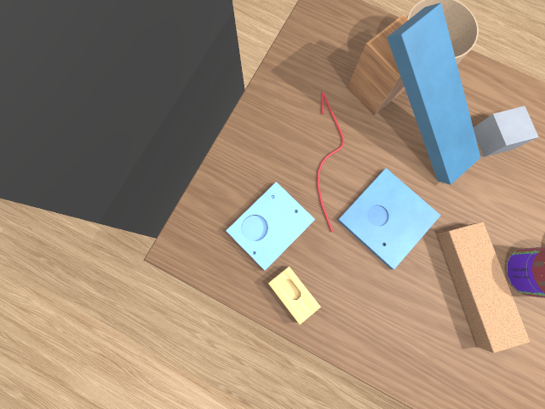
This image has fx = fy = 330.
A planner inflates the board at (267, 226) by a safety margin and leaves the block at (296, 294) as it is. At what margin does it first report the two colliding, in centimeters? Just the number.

1.7

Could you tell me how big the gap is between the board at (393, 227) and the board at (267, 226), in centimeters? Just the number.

3.7

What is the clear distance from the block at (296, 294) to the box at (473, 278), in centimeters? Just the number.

21.4

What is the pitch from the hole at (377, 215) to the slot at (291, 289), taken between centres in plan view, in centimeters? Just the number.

17.8

